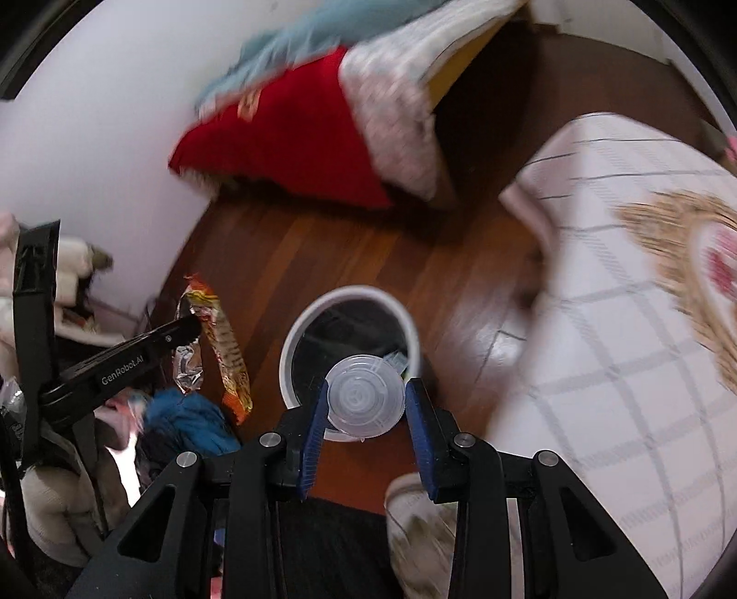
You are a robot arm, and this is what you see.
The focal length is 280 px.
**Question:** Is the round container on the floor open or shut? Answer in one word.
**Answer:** Open

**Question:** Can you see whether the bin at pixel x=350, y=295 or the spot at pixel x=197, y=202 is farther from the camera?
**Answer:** The spot at pixel x=197, y=202.

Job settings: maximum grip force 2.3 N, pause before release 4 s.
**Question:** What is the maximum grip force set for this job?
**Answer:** The maximum grip force is set to 2.3 N.

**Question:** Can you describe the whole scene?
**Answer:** The view looks down at a room with a reddish-brown wooden floor, where black gripper jaws hold a clear plastic item above a bin. A second gripper on the left holds a shiny, colourful wrapper. A bed with red and patterned bedding is at the top, and a white checked cloth covers a surface on the right.

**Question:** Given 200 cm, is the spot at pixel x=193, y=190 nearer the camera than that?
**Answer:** Yes

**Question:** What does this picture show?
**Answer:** A gripper is holding a clear round plastic item above a round bin with a white rim, on a dark wooden floor in a room.

